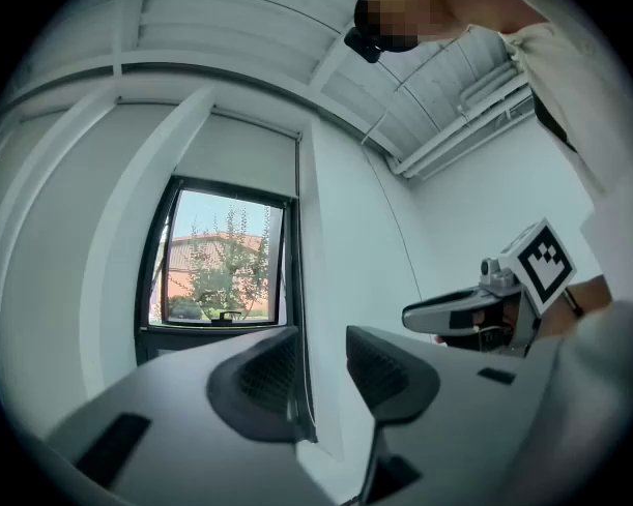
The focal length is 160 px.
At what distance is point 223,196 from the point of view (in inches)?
31.03

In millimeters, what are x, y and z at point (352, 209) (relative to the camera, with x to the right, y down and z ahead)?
(212, -256, 881)

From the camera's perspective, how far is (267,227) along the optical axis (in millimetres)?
981

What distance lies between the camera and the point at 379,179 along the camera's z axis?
1285 millimetres

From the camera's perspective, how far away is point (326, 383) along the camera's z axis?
542mm

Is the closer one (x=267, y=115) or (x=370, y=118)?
(x=267, y=115)

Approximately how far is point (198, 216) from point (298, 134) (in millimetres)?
1042

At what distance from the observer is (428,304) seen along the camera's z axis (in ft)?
0.488

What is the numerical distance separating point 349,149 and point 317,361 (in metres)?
1.525

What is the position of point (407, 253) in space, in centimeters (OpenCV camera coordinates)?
(69.7, 0.0, 109.1)

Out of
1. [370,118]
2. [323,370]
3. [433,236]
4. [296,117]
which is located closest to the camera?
[323,370]

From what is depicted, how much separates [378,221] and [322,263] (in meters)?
0.571

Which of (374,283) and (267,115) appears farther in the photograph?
(267,115)

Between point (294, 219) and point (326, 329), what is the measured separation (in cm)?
64.3

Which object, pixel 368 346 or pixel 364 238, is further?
pixel 364 238

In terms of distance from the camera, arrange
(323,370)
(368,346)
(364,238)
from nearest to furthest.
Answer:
(368,346)
(323,370)
(364,238)

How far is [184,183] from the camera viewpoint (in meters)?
0.676

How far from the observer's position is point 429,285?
1.157 m

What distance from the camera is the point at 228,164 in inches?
30.51

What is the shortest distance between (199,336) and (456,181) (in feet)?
8.152

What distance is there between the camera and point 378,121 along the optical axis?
1201 mm

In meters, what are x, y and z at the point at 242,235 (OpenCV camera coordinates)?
(-0.448, -0.107, 0.901)

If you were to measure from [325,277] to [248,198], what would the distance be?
651 mm
